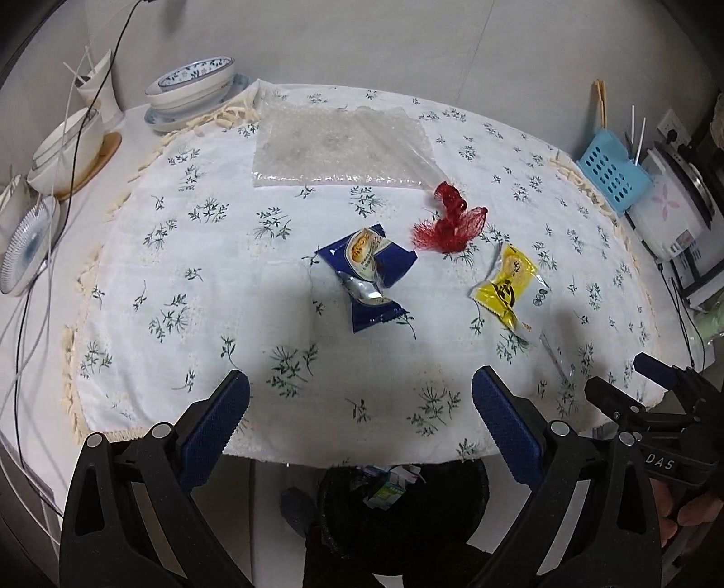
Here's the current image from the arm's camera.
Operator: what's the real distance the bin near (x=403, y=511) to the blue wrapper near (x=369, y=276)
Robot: 54.6 cm
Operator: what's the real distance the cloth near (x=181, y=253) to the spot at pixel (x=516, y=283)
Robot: 33.5 cm
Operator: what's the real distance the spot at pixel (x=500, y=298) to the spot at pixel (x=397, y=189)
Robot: 16.3 cm
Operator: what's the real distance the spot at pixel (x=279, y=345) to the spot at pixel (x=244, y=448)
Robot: 8.7 cm
